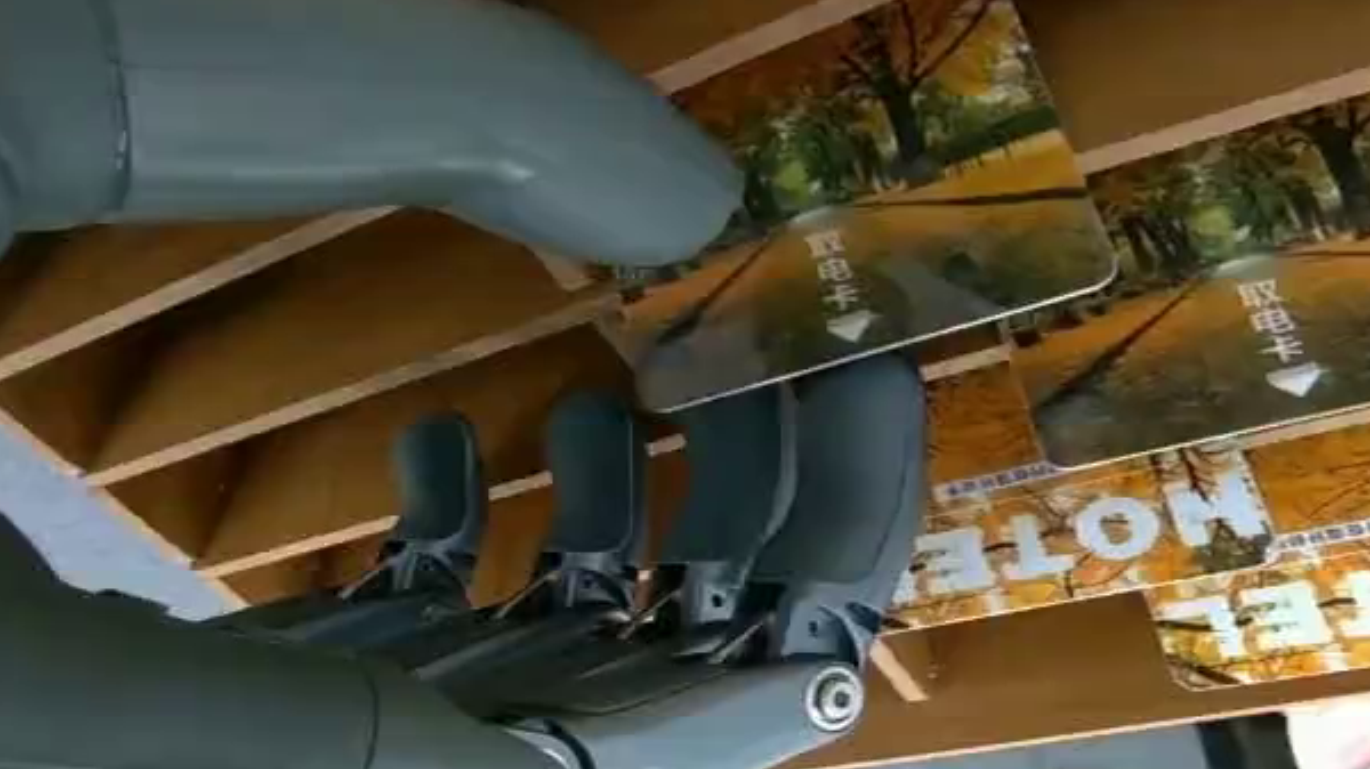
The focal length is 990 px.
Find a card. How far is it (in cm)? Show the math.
Position in the image: (916, 229)
Opposite edges: (622, 293), (1059, 119)
Size in pixels = √((1059 - 622)² + (293 - 119)²) = 470 px
Actual size ≈ 6.9 cm
Distance from the camera = focal length · actual size / size in pixels = 990 · 6.9 / 470 = 14.5 cm
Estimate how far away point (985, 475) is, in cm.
17.5
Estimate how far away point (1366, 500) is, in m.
0.18
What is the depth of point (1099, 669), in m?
0.21
